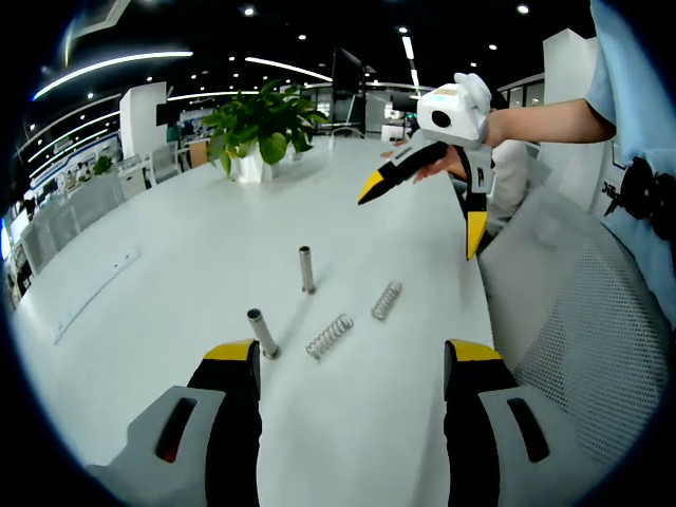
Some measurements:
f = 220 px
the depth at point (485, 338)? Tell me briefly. 19 cm.
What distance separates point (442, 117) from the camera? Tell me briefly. Somewhere near 19 cm.
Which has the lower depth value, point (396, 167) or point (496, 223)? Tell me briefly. Point (396, 167), by the look of it.
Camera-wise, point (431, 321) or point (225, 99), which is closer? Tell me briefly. Going with point (431, 321).
